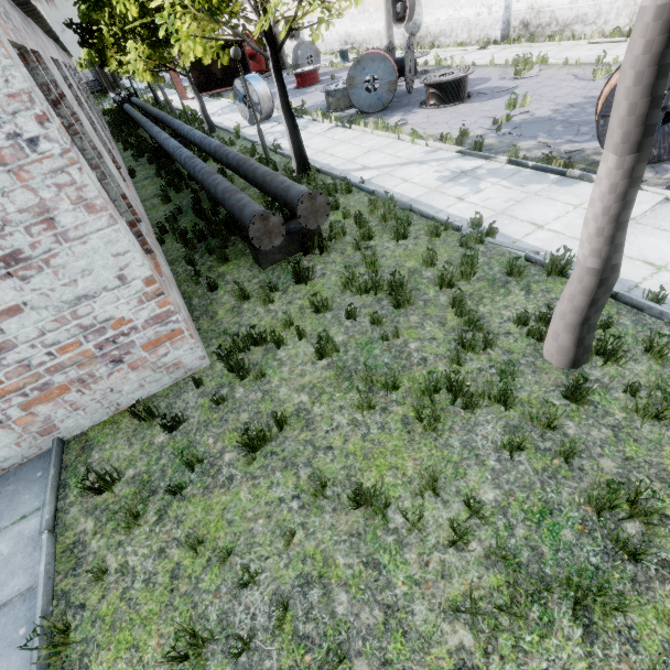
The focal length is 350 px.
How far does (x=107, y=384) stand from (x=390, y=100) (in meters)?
15.4

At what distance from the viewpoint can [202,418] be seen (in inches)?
199

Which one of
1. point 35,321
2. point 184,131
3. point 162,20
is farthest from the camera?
point 184,131

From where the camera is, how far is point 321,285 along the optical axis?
22.4ft

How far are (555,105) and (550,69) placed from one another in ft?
16.0

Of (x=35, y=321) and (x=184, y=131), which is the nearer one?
(x=35, y=321)

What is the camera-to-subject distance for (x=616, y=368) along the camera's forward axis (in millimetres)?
4360

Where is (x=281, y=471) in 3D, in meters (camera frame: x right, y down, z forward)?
(-0.65, 1.64, 4.23)

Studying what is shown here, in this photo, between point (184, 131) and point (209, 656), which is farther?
point (184, 131)

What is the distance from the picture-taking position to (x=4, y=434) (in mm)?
4752

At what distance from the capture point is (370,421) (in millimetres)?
4483

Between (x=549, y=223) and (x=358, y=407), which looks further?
(x=549, y=223)

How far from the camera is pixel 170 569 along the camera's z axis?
3.67 meters

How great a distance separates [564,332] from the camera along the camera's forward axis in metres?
4.30

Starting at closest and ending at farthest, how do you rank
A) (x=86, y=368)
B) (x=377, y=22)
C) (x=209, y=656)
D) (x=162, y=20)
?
1. (x=209, y=656)
2. (x=86, y=368)
3. (x=162, y=20)
4. (x=377, y=22)

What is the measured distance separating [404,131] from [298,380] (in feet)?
36.8

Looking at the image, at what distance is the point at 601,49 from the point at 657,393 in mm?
18615

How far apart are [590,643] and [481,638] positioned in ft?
2.60

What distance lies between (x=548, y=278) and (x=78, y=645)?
7.47 m

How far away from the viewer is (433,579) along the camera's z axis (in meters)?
3.20

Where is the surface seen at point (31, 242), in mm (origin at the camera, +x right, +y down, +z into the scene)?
(-3341, -1009, 3815)

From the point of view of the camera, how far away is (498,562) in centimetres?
320

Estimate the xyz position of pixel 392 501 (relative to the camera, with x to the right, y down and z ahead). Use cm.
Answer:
(61, 177, 374)
